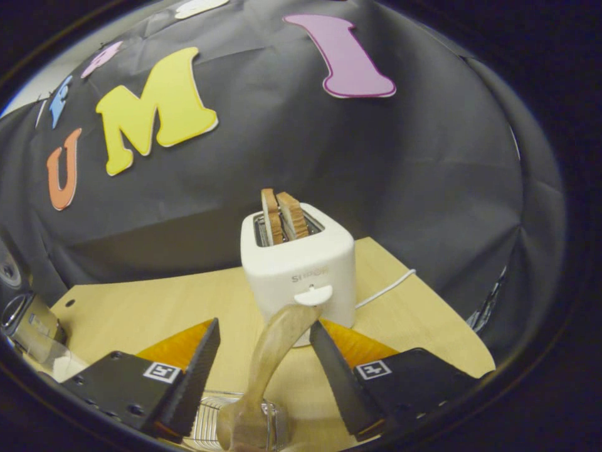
Prompt: Which is the more distant of the spot at (297, 132) and the spot at (389, 216)? Tell me briefly.
Response: The spot at (389, 216), I'd say.

Prompt: Depth estimate for the spot at (370, 178), please. Measure in m. Answer in a sentence.
Response: I'd estimate 0.403 m.

Prompt: For this photo, is the spot at (414, 342) or the spot at (207, 309) closer to the camera? Answer in a sentence.
Response: The closer one is the spot at (414, 342).

